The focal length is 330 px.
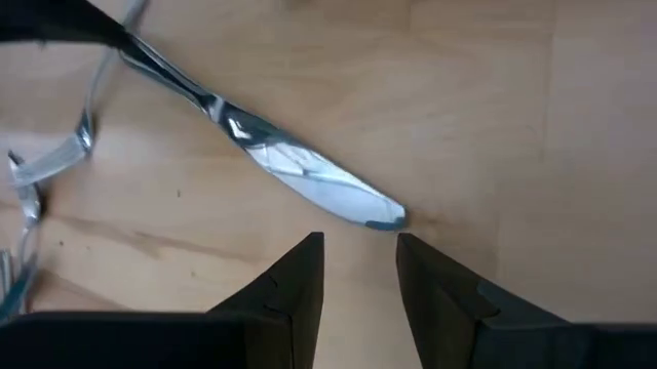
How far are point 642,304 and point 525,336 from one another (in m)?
0.065

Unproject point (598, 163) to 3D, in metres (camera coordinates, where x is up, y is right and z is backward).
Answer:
(0.007, 0.074, -0.091)

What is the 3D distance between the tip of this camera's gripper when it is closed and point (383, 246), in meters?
0.015

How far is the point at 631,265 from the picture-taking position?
3.40 inches

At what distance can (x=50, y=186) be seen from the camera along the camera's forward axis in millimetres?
267

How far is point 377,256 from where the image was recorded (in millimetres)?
122

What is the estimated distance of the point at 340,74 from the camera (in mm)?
135

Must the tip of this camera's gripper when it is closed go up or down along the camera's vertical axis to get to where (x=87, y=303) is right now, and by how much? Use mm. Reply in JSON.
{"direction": "down", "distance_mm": 62}

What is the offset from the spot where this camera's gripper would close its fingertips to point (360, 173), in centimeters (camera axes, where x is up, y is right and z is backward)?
(2.4, 0.1, -1.9)

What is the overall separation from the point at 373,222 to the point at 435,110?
0.045 m

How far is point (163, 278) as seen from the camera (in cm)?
18.6

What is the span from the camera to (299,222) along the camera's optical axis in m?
0.141

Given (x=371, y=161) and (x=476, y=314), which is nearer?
(x=476, y=314)

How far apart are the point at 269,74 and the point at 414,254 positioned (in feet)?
0.358

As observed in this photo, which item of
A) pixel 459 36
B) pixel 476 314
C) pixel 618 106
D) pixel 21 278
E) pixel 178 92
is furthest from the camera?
pixel 21 278

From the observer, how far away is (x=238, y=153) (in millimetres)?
162

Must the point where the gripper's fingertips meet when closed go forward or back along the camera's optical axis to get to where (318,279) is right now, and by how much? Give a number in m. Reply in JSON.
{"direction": "back", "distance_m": 0.024}

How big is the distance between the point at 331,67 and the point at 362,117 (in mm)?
27

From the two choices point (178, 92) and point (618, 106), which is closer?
point (618, 106)

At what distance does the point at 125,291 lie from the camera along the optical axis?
204mm

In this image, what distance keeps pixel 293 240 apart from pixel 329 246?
1.8 centimetres

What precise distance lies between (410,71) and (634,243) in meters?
0.083

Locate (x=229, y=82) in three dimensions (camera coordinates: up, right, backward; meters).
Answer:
(0.053, -0.051, -0.168)

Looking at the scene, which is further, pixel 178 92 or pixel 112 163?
pixel 112 163

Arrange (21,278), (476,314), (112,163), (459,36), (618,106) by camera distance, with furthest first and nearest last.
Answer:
1. (21,278)
2. (112,163)
3. (459,36)
4. (618,106)
5. (476,314)

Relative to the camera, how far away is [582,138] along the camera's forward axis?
93mm

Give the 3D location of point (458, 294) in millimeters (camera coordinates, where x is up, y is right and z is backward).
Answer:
(-22, 26, -67)
